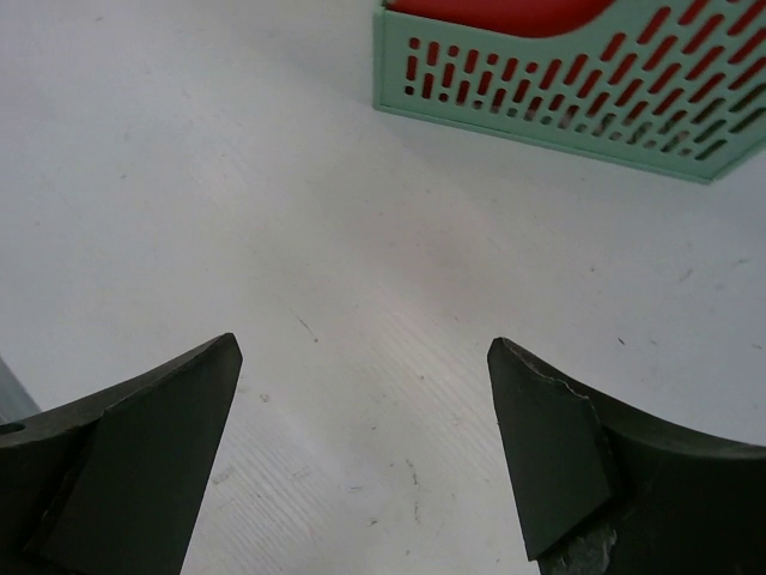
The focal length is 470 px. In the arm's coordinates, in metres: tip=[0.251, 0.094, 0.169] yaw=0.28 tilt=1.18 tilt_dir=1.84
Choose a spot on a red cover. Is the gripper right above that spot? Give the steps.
Red cover: pixel (530, 18)
Going straight down, the gripper lands at: (367, 391)
Error right in the picture ≈ 0.086 m
Error up in the picture ≈ 0.191 m
Picture right, in the arm's axes = (cos(yaw), sin(yaw)) = (cos(0.28), sin(0.28)) = (0.961, 0.276)
Picture up, in the arm's axes = (-sin(yaw), cos(yaw)) = (-0.276, 0.961)
Move = error right × picture right + error up × picture up = 0.086 × (0.961, 0.276) + 0.191 × (-0.276, 0.961) = (0.030, 0.207) m
New position = tip + move = (0.251, 0.094) + (0.030, 0.207) = (0.281, 0.301) m
Length of the move = √(0.030² + 0.207²) = 0.209 m
Lined up (within 0.02 m)? 0.209 ≥ 0.02, so no
